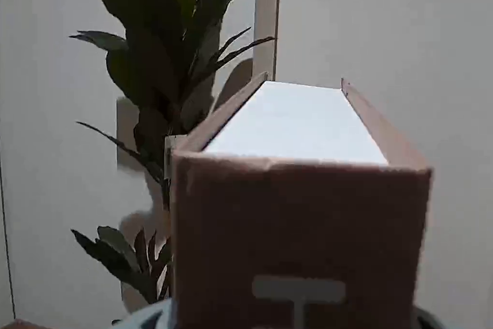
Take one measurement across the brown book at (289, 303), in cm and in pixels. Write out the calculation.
True size ≈ 4.4 cm
Edge pixels: (175, 290), (412, 318)
Size in the image = √((412 − 175)² + (318 − 290)²) = 239 px
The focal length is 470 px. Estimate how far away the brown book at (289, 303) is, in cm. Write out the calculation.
Distance = focal length × true size ÷ size in the image = 470 × 4.4 ÷ 239 = 8.7 cm
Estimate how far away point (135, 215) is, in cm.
162.4
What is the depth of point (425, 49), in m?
1.42
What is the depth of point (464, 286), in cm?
150.8
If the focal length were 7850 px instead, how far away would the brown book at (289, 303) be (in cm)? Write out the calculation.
Distance = focal length × true size ÷ size in the image = 7850 × 4.4 ÷ 239 = 144.5 cm
